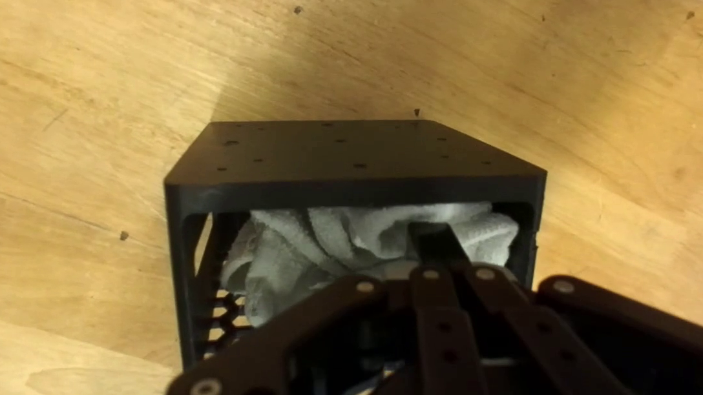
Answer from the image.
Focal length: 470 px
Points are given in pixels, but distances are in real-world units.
Operator: Find the distance between point (486, 71) and point (420, 186).
Robot: Estimated: 16.2 cm.
Operator: Is it point (69, 326) or point (90, 62) that's farther from the camera?
Robot: Point (69, 326) sits farther back.
Operator: Work out how far point (486, 71) is from the camera's viewpoint.
Robot: About 29.4 cm.
Operator: Which is further off, point (614, 35) or point (654, 237)?
Robot: That's point (654, 237).
Operator: Camera distance of point (420, 186)?
Robot: About 16.3 cm.
